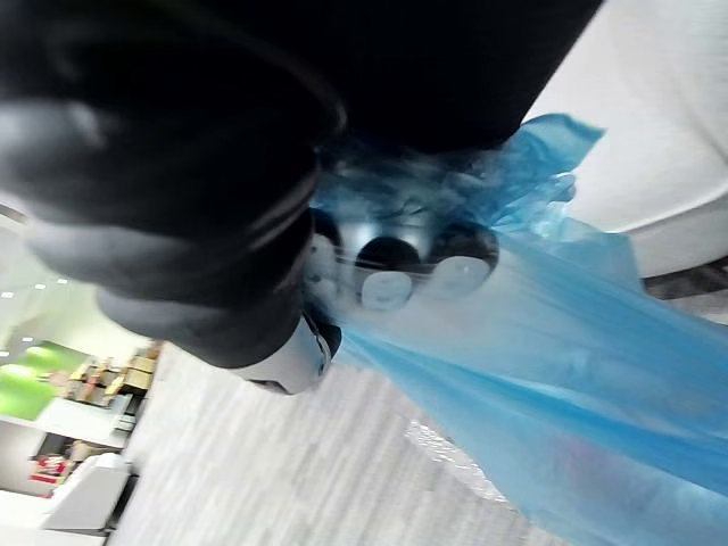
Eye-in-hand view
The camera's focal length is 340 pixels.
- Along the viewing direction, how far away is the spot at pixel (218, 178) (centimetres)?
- Depth: 4.9 cm.
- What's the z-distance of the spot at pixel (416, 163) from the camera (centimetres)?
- It's about 7.6 cm away.
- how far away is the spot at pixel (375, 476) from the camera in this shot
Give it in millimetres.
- That's 896 mm.
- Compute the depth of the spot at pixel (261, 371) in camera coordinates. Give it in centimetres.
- The depth is 9.1 cm.
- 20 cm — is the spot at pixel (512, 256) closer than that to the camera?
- Yes
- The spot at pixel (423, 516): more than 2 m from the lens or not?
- No
